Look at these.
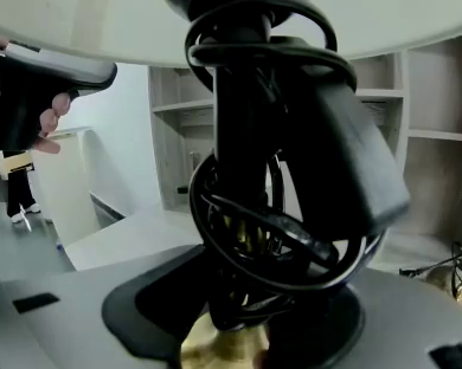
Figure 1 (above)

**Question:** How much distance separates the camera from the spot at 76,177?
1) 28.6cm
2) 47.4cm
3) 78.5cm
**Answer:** 3

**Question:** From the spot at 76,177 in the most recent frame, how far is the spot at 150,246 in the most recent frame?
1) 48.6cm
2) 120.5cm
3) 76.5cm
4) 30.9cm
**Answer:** 3

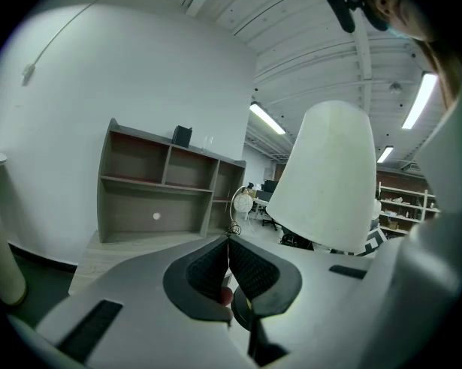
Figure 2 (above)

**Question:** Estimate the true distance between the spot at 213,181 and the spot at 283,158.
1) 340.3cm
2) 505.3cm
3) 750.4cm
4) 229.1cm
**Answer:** 2

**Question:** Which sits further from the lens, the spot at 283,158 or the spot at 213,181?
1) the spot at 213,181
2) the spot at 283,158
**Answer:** 2

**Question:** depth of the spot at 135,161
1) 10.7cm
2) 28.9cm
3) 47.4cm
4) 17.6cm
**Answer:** 3

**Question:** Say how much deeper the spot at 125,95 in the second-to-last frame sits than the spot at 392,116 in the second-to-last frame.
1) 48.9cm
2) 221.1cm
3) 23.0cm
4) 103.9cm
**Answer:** 1

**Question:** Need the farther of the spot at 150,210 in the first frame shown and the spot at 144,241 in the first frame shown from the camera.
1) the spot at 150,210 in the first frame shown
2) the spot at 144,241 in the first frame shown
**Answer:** 1

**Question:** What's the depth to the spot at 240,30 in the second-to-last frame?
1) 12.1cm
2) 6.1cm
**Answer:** 2

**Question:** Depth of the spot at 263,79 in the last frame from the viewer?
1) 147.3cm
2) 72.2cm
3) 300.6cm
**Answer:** 1

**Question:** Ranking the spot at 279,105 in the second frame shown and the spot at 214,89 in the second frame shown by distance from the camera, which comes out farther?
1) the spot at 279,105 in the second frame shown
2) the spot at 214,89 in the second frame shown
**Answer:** 1

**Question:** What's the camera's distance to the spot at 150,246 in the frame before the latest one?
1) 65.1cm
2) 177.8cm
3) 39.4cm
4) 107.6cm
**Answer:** 3

